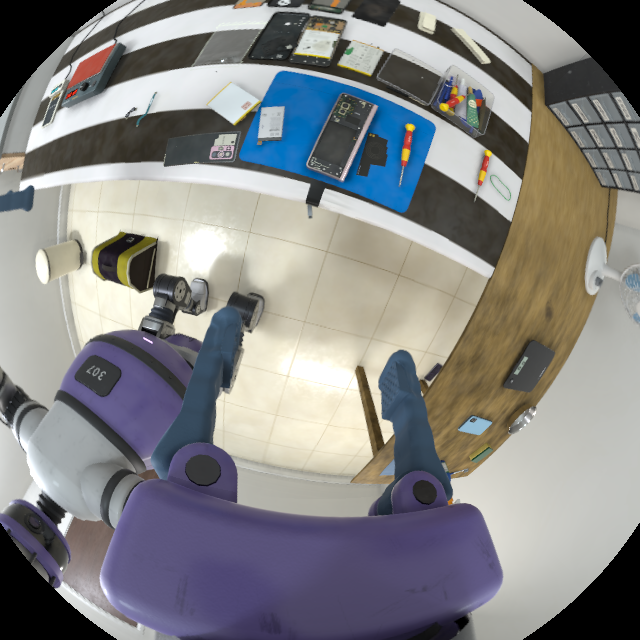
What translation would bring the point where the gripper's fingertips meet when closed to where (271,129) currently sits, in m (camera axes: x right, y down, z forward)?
(-0.076, -0.329, 0.141)

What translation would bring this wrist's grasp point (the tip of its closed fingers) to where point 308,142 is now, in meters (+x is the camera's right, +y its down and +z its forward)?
(-0.016, -0.305, 0.156)

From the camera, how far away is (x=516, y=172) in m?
0.285

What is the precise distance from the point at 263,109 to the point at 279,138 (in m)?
0.069

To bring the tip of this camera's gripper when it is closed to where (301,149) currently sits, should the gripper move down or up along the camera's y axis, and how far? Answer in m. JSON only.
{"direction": "up", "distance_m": 0.293}

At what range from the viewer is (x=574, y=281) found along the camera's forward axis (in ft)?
1.239

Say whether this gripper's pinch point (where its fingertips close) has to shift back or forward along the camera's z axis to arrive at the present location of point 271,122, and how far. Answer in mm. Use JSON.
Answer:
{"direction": "forward", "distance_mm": 135}

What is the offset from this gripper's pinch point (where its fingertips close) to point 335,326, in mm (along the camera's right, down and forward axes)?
(89, 18, 1135)

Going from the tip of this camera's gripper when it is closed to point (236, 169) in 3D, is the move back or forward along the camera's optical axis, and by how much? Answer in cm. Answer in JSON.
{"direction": "forward", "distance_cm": 17.3}

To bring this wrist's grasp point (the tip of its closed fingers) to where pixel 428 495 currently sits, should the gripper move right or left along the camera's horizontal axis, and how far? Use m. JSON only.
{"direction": "right", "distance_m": 0.036}

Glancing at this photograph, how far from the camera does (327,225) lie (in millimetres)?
1041

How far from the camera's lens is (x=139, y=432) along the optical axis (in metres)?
0.305

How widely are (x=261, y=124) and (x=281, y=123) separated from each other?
3.4 cm

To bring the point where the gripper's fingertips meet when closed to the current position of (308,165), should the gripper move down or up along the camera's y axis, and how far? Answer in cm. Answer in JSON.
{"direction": "up", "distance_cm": 26.0}

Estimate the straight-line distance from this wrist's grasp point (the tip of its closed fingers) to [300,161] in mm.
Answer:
323

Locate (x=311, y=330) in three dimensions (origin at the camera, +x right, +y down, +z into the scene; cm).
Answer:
(-4.8, 5.9, 127.8)

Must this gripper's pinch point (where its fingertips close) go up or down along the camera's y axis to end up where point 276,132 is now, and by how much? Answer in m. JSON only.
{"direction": "up", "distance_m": 0.323}

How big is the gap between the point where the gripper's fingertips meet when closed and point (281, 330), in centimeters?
116.3

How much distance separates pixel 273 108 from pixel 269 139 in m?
0.063

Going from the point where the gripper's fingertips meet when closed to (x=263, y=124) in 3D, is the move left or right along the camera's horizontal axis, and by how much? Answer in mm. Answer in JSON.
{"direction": "left", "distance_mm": 90}
